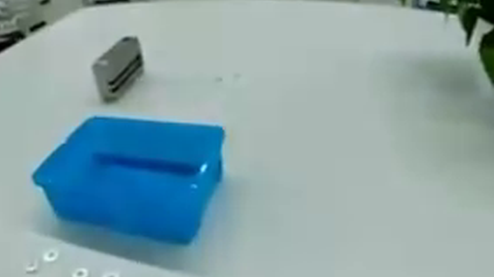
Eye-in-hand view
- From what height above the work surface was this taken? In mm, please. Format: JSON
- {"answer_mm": 255}
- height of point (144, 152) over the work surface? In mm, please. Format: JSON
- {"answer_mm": 16}
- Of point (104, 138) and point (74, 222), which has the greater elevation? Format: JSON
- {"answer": "point (104, 138)"}
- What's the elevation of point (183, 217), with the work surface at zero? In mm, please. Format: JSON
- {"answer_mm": 37}
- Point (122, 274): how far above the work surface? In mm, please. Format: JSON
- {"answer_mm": 0}
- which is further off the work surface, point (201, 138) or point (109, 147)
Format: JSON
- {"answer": "point (201, 138)"}
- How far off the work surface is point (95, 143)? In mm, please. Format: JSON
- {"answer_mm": 25}
